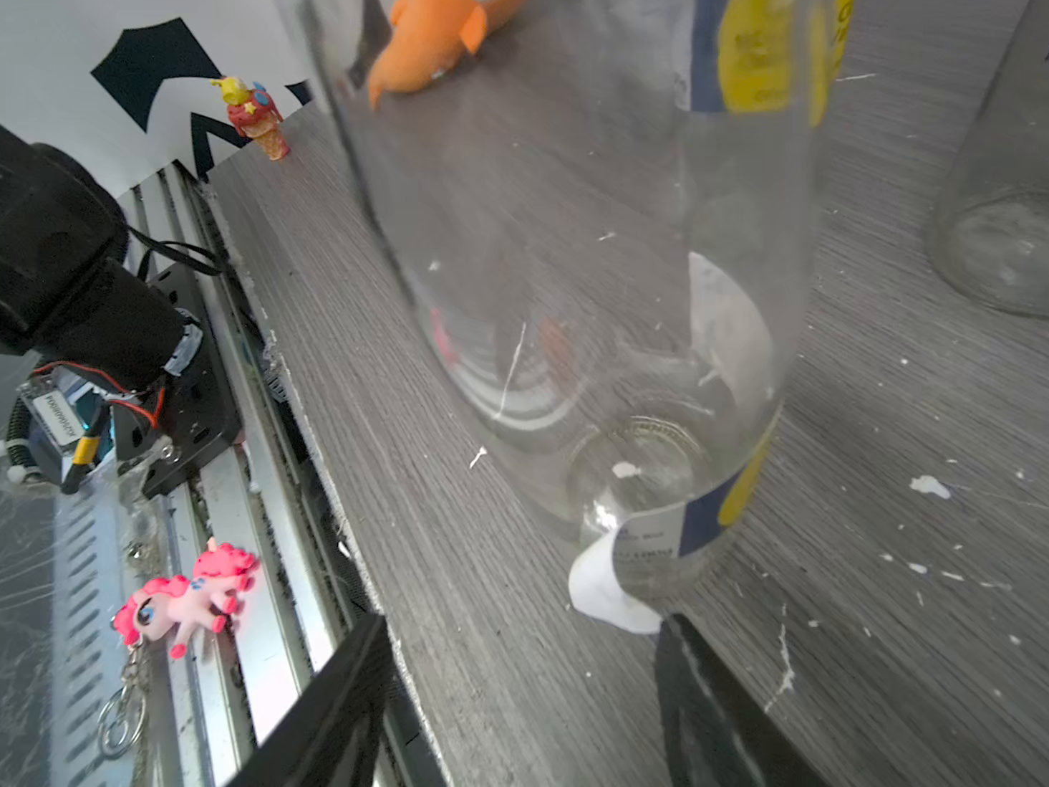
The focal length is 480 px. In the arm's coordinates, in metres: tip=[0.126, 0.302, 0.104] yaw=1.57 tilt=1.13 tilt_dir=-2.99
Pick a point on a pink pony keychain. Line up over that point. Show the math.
Pink pony keychain: at (171, 600)
Where the gripper would land: (614, 684)
Offset right in the picture ≈ -0.193 m
Offset up in the picture ≈ 0.032 m
Picture right, in the arm's axes = (cos(yaw), sin(yaw)) = (cos(1.57), sin(1.57)) = (0.001, 1.000)
Picture up, in the arm's axes = (-sin(yaw), cos(yaw)) = (-1.000, 0.001)
Move = offset right × picture right + offset up × picture up = -0.193 × (0.001, 1.000) + 0.032 × (-1.000, 0.001) = (-0.032, -0.193) m
New position = tip + move = (0.126, 0.302) + (-0.032, -0.193) = (0.094, 0.109) m
Distance to move = √((-0.032)² + (-0.193)²) = 0.196 m
Lined up to begin with (within 0.02 m)? 0.196 ≥ 0.02, so no
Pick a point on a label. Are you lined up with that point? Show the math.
Label: at (51, 408)
Where the gripper would land: (614, 684)
Offset right in the picture ≈ -0.322 m
Offset up in the picture ≈ 0.135 m
Picture right, in the arm's axes = (cos(yaw), sin(yaw)) = (cos(1.57), sin(1.57)) = (0.001, 1.000)
Picture up, in the arm's axes = (-sin(yaw), cos(yaw)) = (-1.000, 0.001)
Move = offset right × picture right + offset up × picture up = -0.322 × (0.001, 1.000) + 0.135 × (-1.000, 0.001) = (-0.135, -0.322) m
New position = tip + move = (0.126, 0.302) + (-0.135, -0.322) = (-0.009, -0.020) m
Distance to move = √((-0.135)² + (-0.322)²) = 0.349 m
Lined up (within 0.02 m)? 0.349 ≥ 0.02, so no
